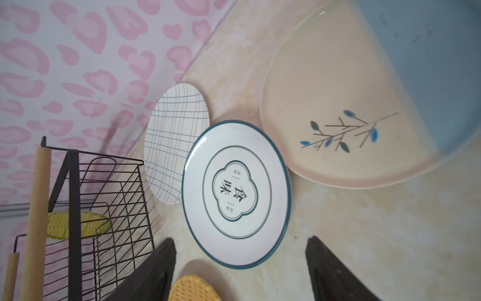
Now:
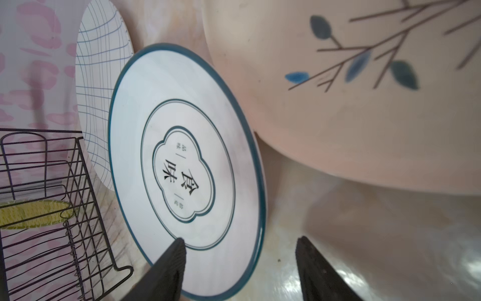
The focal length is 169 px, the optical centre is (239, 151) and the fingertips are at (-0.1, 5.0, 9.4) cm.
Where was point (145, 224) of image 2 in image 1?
[199, 224]
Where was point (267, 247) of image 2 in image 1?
[288, 231]
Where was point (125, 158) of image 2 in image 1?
[193, 178]
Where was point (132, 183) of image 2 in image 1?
[194, 197]
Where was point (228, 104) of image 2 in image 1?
[273, 150]
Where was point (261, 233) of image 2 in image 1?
[286, 223]
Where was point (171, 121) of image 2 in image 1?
[231, 157]
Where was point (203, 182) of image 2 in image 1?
[250, 193]
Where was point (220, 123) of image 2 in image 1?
[265, 160]
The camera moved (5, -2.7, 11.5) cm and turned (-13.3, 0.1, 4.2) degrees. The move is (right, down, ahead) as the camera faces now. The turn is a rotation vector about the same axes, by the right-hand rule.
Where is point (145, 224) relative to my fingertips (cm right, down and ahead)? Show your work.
Same point in image 1: (199, 224)
Lens distortion: small
With the camera's turn undone = (199, 224) rotated by (13.3, -0.1, -4.2) degrees = (205, 184)
Shift in x = 205 - 145 = 60 px
Pixels from centre = 205 - 239 = -34 px
Depth = (focal length * move right - pixels from centre * move ahead) / shift = (169 * 5 - (-34) * 11.5) / 60 = (845 - (-391)) / 60 = 1236 / 60 = 20.6 cm
Right of the camera ≈ -11.5 cm
Down from the camera ≈ 8.4 cm
From the fingertips = (right, down, depth) - fingertips = (-11.5, 8.4, 20.6) - (-0.1, 5.0, 9.4) = (-11.4, 3.4, 11.2) cm
Between the fingers? no
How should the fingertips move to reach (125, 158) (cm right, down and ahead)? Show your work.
Same point in image 1: (193, 178)
Lens distortion: small
With the camera's turn undone = (193, 178) rotated by (13.3, -0.1, -4.2) degrees = (194, 142)
Shift in x = 194 - 125 = 69 px
Pixels from centre = 194 - 239 = -45 px
Depth = (focal length * move right - pixels from centre * move ahead) / shift = (169 * 5 - (-45) * 11.5) / 69 = (845 - (-517.5)) / 69 = 1362.5 / 69 = 19.7 cm
Right of the camera = (x - centre x) * depth / focal length = (125 - 239) * 19.7 / 169 = -13.3 cm
Down from the camera = (y - centre y) * depth / focal length = (158 - 151) * 19.7 / 169 = 0.8 cm
From the fingertips = (right, down, depth) - fingertips = (-13.3, 0.8, 19.7) - (-0.1, 5.0, 9.4) = (-13.2, -4.2, 10.3) cm
Between the fingers? no
